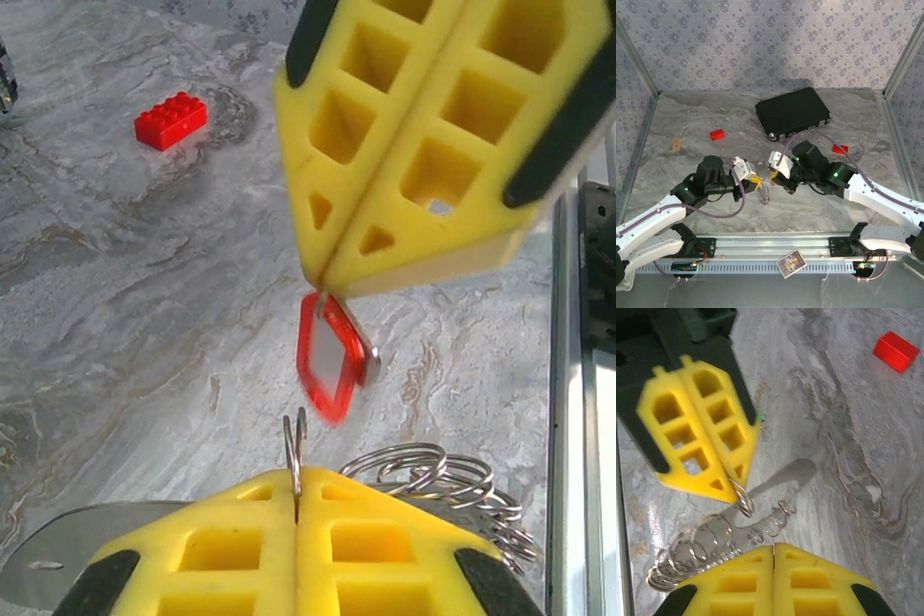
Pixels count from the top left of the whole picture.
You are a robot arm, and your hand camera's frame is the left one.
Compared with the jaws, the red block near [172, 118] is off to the left.
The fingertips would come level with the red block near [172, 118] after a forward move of 15.8 in.
